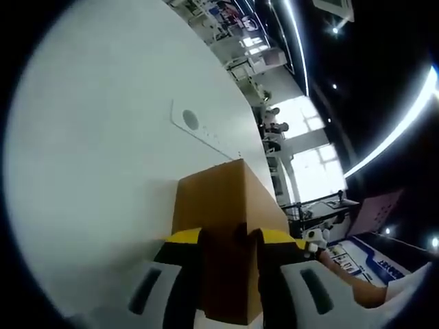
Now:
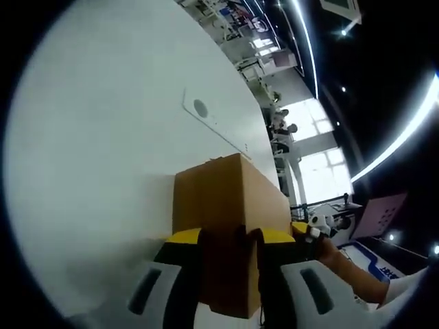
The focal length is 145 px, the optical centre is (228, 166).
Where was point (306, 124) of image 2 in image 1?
[298, 121]
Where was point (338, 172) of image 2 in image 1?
[331, 168]
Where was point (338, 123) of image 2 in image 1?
[329, 120]
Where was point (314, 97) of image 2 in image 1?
[304, 95]
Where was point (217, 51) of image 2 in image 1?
[207, 53]
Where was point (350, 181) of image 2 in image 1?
[343, 176]
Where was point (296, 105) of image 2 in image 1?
[287, 102]
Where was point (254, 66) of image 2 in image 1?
[243, 65]
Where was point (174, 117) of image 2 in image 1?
[162, 135]
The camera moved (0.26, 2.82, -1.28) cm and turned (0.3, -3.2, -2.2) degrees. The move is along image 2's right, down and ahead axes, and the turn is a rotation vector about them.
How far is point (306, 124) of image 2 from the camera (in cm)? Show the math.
In image 1: (298, 121)
Lens distortion: too large to triangulate
Depth: about 470.0 cm
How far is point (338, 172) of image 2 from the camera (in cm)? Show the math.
In image 1: (331, 168)
Lens distortion: too large to triangulate
Depth: about 386.2 cm
